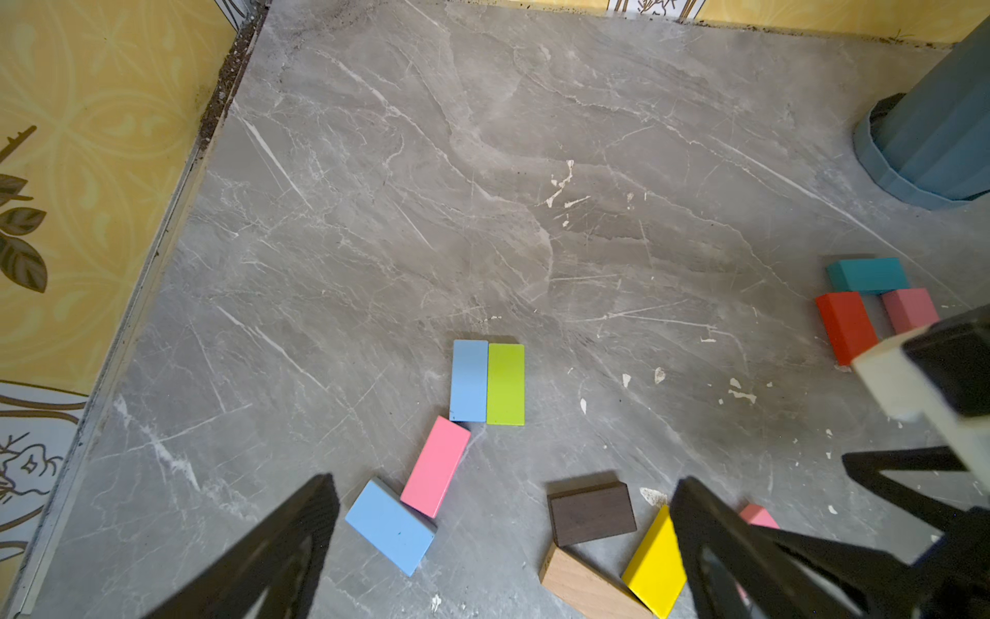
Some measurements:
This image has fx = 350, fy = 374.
Q: Would cropping away the right half of this picture keep the red block at x=840, y=306 in view?
[A] yes
[B] no
A: [B] no
Q: Suppose a coordinate system puts the green block at x=507, y=355 at a higher x than the red block at x=840, y=306. Toward which image side, right or left, does x increase?
[A] left
[B] right
A: [A] left
